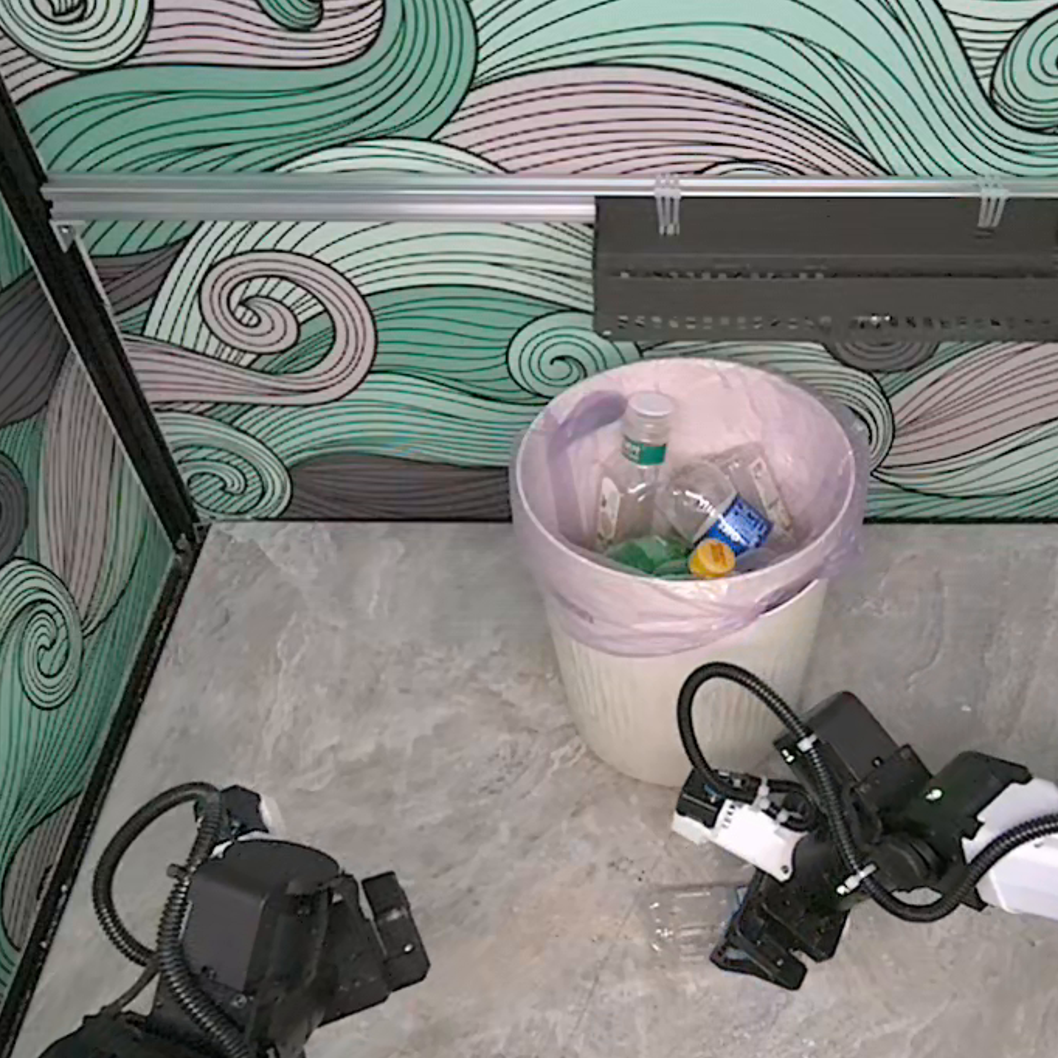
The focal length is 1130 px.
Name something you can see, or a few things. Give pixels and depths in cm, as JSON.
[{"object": "green bottle", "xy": [656, 556], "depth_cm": 92.1}, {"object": "clear bottle green cap", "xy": [639, 508], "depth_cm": 97.1}, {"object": "pink bin liner bag", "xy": [574, 432], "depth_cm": 94.1}]
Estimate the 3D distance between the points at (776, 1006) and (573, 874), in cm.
20.3
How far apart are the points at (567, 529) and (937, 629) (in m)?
0.402
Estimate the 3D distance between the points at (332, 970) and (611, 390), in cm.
52.0
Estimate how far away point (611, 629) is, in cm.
83.3
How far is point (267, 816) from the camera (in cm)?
66.6
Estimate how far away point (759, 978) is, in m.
0.791
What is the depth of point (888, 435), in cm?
120.2
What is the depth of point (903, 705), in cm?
107.2
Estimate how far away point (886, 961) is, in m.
0.918
